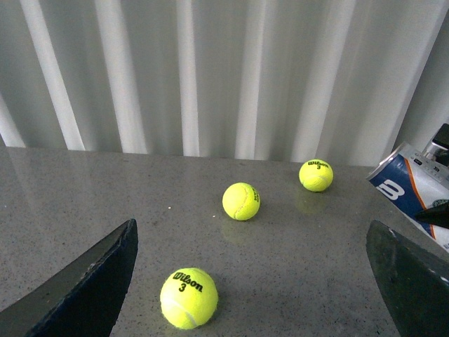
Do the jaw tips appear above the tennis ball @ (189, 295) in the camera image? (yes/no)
Yes
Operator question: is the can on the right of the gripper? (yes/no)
Yes
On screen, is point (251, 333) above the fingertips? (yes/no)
No
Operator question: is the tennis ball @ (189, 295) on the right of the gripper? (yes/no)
No
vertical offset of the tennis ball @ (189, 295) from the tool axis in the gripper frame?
20.4 cm down
